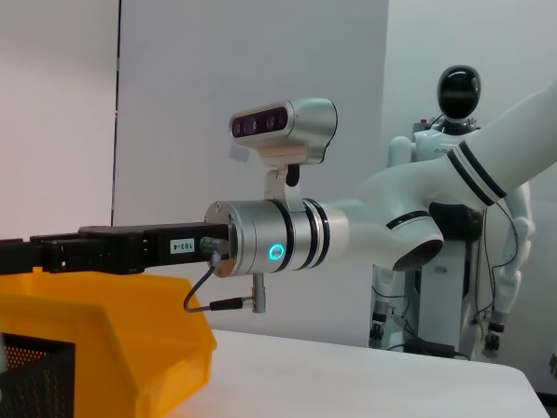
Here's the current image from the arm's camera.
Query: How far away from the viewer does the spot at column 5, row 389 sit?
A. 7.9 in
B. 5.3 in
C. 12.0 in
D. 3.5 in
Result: C. 12.0 in
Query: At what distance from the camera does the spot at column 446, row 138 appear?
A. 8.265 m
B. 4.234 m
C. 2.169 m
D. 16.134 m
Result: C. 2.169 m
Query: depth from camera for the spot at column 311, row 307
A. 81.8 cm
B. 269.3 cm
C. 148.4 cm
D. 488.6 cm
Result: A. 81.8 cm
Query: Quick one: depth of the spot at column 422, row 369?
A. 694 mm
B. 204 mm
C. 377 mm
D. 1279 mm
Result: A. 694 mm
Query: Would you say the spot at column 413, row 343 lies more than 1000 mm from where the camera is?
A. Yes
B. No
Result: A. Yes
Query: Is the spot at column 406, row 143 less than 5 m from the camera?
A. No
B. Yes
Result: B. Yes
